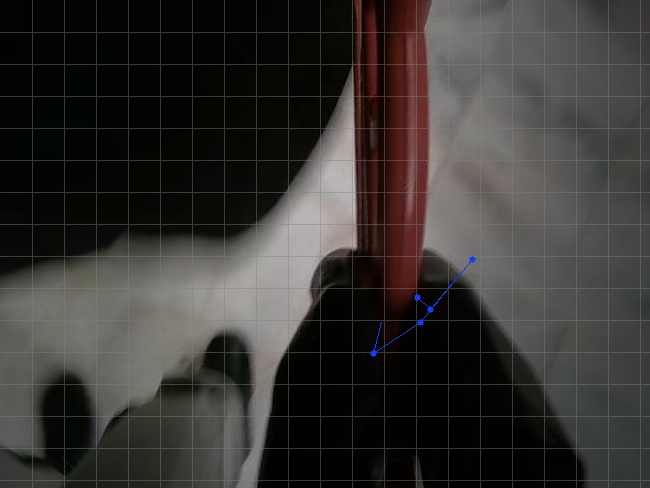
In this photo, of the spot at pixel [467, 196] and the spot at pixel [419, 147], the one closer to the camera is the spot at pixel [419, 147].
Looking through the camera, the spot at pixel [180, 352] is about 63 centimeters away.
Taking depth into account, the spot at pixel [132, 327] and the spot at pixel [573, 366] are 73 centimeters apart.
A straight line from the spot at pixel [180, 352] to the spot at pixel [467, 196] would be 53 centimeters long.
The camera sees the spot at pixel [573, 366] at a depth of 69 centimeters.
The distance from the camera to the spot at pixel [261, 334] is 65 centimeters.
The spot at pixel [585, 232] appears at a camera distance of 72 centimeters.
